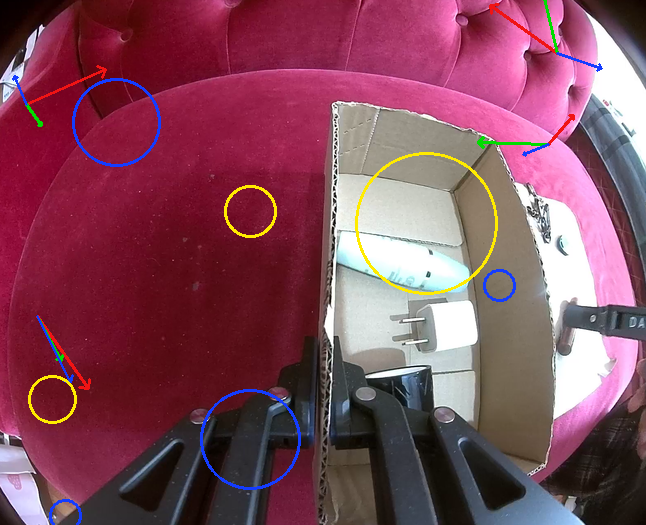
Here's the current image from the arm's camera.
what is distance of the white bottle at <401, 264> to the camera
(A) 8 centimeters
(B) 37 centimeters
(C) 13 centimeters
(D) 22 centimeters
C

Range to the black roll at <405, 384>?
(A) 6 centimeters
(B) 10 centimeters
B

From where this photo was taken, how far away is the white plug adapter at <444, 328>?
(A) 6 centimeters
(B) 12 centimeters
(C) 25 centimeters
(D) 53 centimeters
B

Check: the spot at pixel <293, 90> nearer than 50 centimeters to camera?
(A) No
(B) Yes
B

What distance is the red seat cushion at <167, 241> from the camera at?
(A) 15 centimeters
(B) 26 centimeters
A

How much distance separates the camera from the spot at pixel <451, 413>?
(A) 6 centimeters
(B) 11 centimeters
A

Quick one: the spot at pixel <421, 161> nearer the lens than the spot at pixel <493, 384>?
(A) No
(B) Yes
A

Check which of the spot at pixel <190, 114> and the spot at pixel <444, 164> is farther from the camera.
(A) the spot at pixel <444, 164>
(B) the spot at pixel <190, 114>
B

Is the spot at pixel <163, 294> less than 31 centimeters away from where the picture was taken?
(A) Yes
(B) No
A

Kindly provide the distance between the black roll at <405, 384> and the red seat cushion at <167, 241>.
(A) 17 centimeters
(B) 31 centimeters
A

